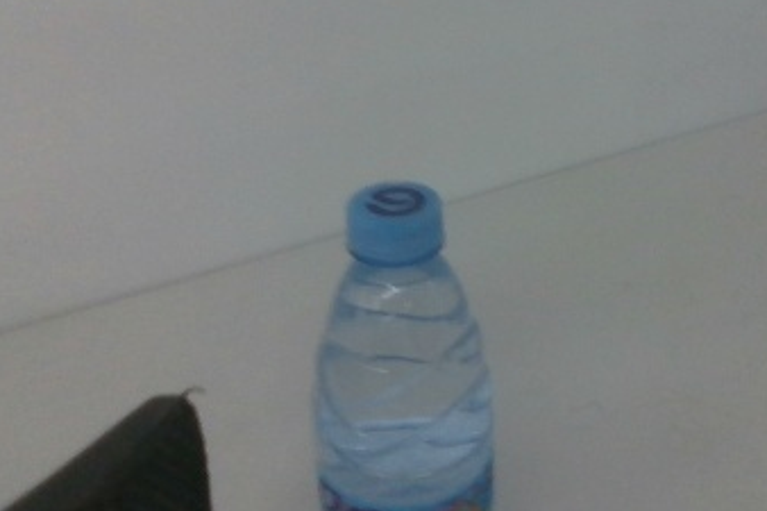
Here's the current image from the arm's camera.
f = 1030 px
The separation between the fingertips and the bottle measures 21.7 centimeters.
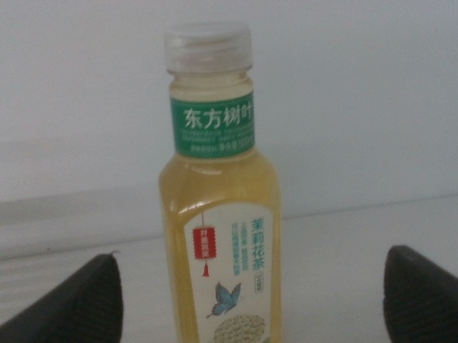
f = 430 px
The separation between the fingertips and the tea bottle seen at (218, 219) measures 9.0 centimeters.
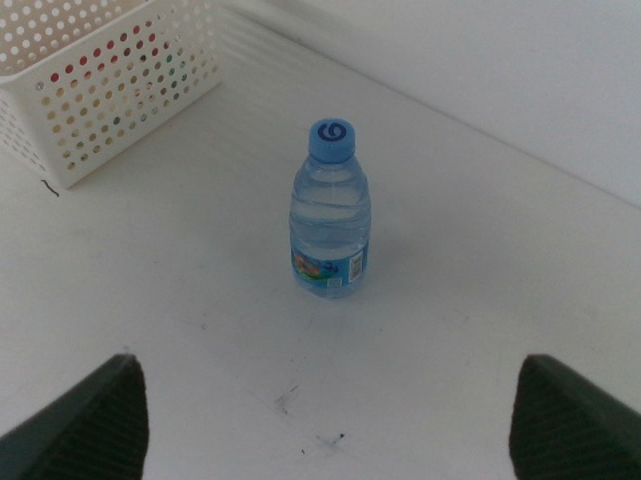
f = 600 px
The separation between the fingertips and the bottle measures 32.6 centimeters.
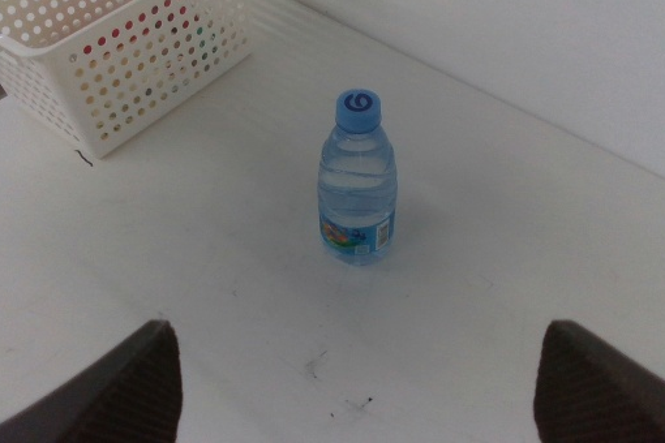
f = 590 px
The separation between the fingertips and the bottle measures 32.6 centimeters.
